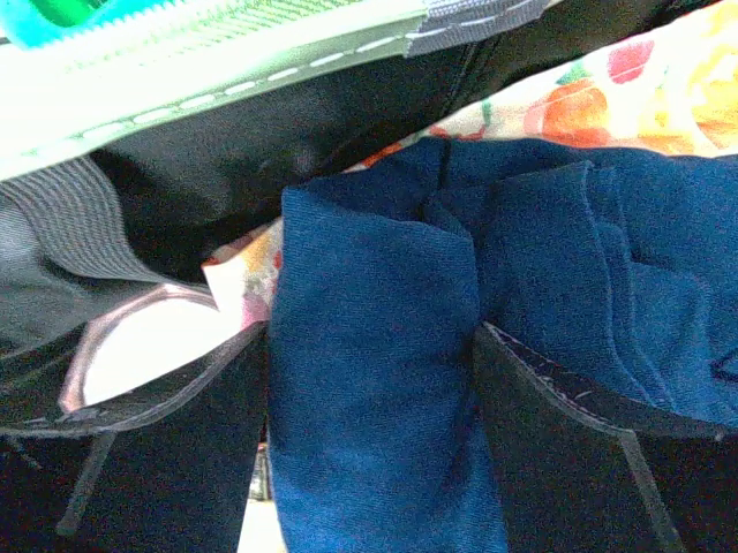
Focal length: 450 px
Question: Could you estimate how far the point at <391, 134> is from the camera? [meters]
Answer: Roughly 0.142 m from the viewpoint.

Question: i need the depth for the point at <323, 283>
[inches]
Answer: Maybe 4.8 in.

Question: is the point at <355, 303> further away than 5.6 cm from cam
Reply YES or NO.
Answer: YES

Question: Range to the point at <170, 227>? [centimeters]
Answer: Looks like 12.8 cm.

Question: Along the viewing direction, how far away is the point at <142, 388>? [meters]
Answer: Maybe 0.090 m.

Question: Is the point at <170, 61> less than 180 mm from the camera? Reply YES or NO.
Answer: YES

